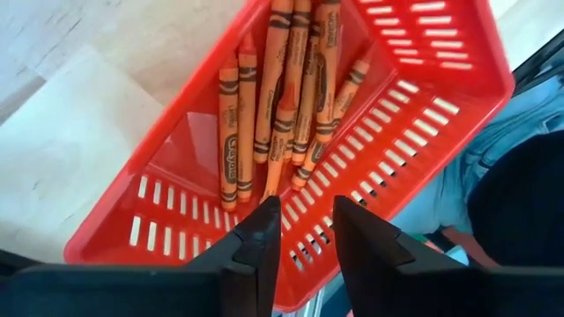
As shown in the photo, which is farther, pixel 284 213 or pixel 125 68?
pixel 284 213

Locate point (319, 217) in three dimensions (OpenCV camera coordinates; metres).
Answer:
(0.020, 0.032, 0.163)

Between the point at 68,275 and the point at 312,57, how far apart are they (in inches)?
5.17

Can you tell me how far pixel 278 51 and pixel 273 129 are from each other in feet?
0.131

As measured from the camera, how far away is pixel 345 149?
0.171 m

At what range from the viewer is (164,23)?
0.116m

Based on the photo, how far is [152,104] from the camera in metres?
0.130

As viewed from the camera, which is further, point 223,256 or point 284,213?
point 284,213

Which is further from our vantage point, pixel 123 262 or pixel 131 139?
pixel 131 139

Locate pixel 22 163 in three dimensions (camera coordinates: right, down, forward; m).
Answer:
(-0.113, 0.001, 0.123)

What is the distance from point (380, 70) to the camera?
16.3 cm

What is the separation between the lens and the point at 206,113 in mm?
142

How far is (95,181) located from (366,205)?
136 millimetres

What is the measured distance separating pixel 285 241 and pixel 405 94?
0.357 ft

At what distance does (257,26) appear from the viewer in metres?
0.131

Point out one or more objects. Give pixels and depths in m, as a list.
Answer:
- orange crayons (286,97): 0.144 m

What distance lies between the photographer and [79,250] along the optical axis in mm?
94

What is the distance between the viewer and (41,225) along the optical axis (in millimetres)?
140
